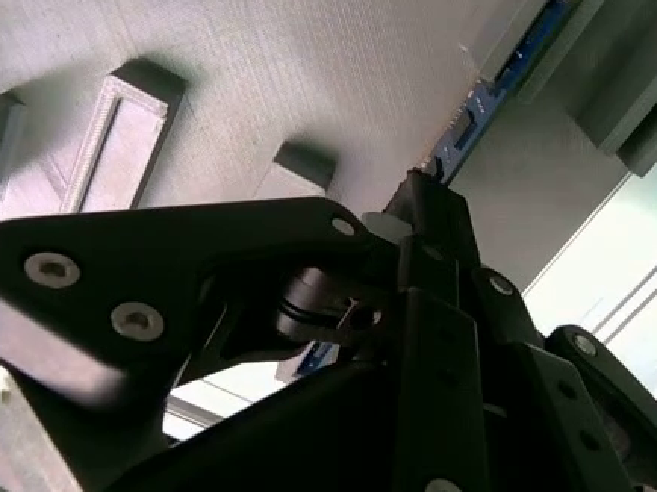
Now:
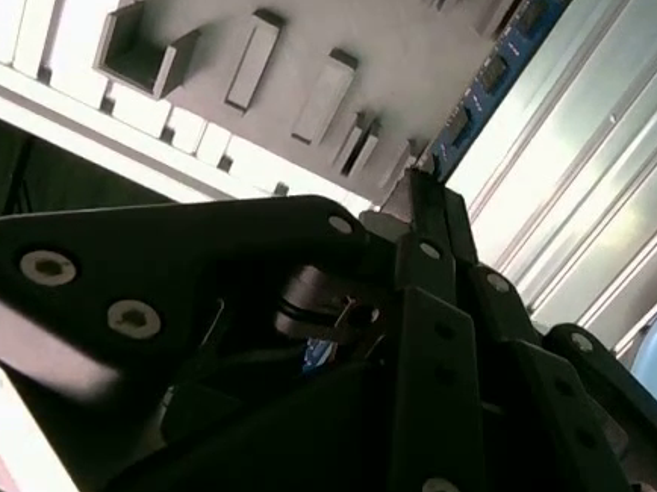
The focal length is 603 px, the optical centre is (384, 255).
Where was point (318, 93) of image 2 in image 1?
hidden
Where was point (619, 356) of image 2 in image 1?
out of view
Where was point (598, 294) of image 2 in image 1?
out of view
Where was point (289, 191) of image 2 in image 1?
hidden
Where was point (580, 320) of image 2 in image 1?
out of view
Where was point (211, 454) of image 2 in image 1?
on the gripper
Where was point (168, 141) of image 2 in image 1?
out of view
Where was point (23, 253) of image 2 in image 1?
on the gripper
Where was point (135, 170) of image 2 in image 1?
out of view
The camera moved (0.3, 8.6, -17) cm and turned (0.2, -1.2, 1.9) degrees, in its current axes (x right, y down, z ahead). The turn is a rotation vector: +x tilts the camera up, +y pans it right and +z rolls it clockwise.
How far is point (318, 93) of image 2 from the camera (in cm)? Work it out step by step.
In image 1: hidden, so can't triangulate
Estimated depth ≈ 34.8 cm
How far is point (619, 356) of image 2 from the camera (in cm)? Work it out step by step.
In image 1: out of view, so can't triangulate
Estimated depth ≈ 45.4 cm
